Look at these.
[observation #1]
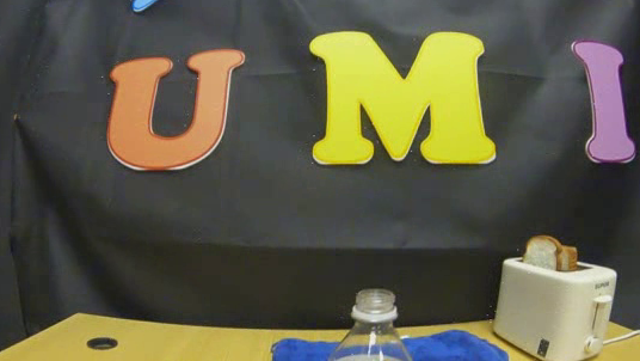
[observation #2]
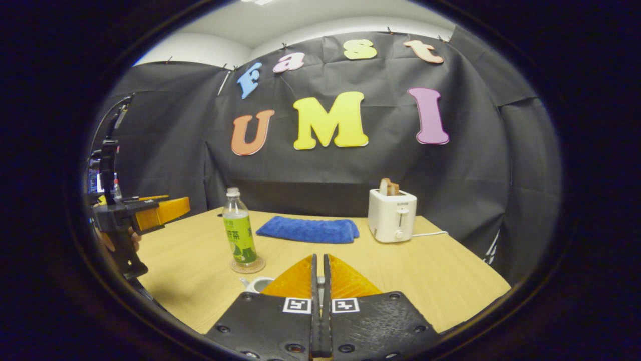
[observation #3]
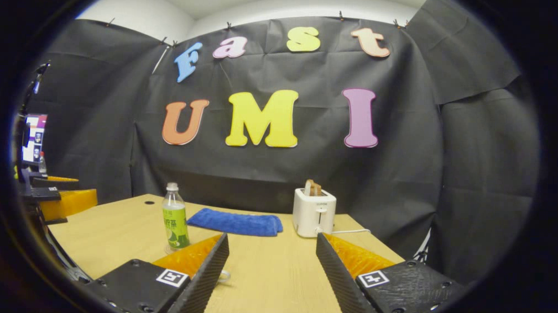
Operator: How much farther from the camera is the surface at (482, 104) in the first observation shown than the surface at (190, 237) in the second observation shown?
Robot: 0.155 meters
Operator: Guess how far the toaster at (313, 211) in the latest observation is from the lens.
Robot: 0.545 meters
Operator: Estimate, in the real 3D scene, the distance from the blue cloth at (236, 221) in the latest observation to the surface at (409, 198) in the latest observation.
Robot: 0.764 meters
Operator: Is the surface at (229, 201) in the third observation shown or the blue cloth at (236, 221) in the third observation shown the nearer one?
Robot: the blue cloth at (236, 221) in the third observation shown
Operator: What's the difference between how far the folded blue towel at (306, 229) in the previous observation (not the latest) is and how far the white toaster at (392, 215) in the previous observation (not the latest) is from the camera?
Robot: 0.158 meters
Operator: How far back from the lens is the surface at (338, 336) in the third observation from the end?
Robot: 0.588 meters
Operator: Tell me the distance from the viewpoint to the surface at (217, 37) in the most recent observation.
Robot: 1.001 meters
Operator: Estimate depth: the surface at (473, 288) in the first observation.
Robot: 0.626 meters
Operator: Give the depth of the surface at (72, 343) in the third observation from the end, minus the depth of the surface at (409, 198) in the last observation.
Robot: -0.181 meters
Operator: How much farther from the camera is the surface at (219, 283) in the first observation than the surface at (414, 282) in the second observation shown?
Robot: 0.377 meters
